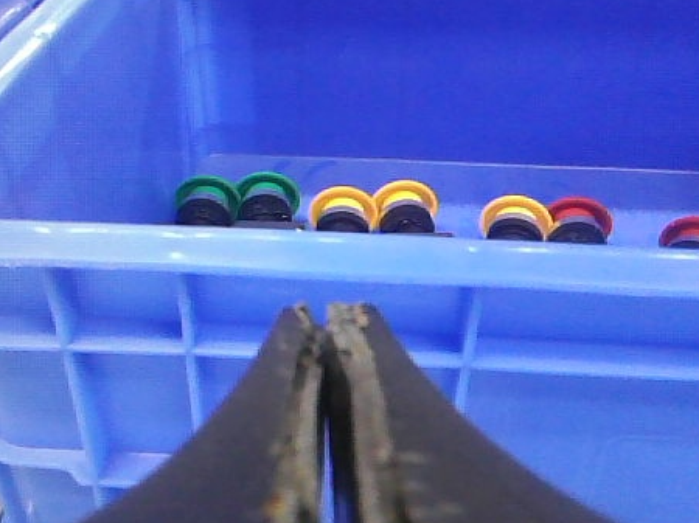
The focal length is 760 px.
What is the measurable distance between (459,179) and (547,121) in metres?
0.064

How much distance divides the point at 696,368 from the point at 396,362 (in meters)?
0.114

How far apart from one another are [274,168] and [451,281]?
324 mm

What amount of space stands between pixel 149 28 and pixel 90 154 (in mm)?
102

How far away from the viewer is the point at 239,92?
45.9cm

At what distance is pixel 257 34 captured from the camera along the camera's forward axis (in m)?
0.436

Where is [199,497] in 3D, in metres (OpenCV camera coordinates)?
(-0.013, 0.020, 0.068)

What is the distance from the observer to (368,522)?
0.076m

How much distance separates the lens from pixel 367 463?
0.080 meters

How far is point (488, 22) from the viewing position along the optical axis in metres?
0.430

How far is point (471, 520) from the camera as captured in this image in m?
0.065

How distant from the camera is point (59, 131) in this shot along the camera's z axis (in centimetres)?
26.4

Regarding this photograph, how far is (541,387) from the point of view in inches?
7.54

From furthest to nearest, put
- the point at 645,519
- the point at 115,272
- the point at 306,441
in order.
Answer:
the point at 645,519 → the point at 115,272 → the point at 306,441

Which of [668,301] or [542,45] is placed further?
[542,45]

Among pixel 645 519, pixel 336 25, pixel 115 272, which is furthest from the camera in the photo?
pixel 336 25

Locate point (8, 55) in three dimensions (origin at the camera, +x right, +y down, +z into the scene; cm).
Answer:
(-10.9, -6.6, 23.7)

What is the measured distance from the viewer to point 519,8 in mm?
424

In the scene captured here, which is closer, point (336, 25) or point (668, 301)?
point (668, 301)

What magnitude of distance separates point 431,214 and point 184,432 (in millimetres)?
218

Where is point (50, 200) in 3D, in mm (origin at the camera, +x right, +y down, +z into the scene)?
(-102, -21, 257)

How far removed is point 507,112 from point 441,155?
0.159 ft
